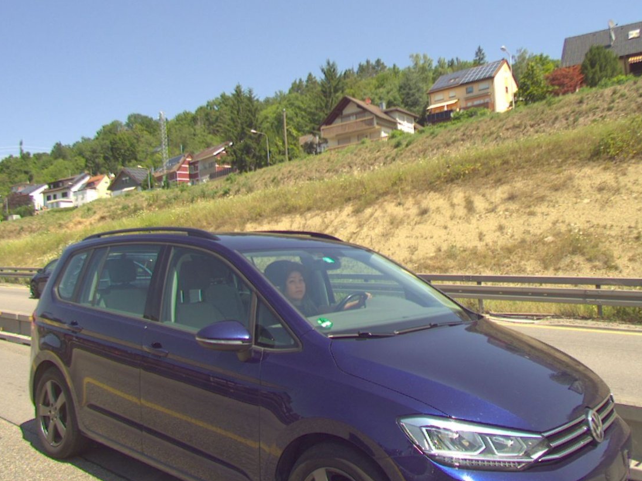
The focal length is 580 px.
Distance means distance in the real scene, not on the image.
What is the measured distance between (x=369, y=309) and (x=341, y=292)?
0.82ft

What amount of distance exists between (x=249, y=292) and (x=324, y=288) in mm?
1032

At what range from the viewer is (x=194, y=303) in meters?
4.77

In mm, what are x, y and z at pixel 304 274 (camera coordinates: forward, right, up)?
(4662, -128, -268)

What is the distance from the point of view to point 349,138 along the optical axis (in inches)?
2985

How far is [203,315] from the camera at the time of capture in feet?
19.2

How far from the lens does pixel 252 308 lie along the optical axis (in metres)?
4.77

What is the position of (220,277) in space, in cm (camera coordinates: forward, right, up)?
(490, -84, -30)

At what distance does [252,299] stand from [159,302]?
136 centimetres

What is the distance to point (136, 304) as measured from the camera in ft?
15.2

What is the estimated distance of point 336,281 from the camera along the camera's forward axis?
4.54 meters

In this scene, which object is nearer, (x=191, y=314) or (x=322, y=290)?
(x=322, y=290)

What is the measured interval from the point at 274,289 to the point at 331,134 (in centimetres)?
7229

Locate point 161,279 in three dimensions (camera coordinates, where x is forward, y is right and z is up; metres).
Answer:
(3.47, -0.94, -0.22)

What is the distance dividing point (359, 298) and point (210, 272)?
4.26 feet

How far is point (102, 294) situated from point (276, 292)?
5.69 feet

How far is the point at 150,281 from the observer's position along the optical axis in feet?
11.8

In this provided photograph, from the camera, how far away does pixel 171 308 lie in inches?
224

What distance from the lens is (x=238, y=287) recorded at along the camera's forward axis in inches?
201
